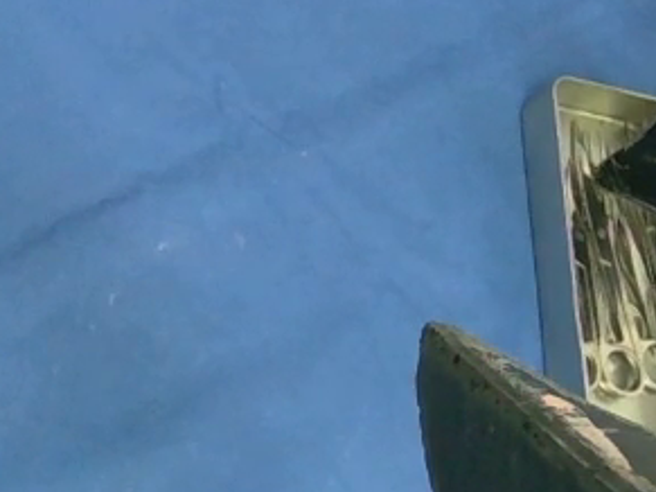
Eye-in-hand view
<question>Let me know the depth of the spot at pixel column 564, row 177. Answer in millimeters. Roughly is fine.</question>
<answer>559 mm</answer>
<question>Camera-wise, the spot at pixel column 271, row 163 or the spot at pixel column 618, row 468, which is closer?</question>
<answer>the spot at pixel column 618, row 468</answer>
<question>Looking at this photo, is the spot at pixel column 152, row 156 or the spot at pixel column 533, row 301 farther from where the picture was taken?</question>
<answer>the spot at pixel column 533, row 301</answer>
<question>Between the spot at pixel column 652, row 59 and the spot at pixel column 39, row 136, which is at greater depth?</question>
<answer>the spot at pixel column 652, row 59</answer>
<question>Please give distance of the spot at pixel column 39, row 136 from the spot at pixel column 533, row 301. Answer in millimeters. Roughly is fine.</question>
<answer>270 mm</answer>
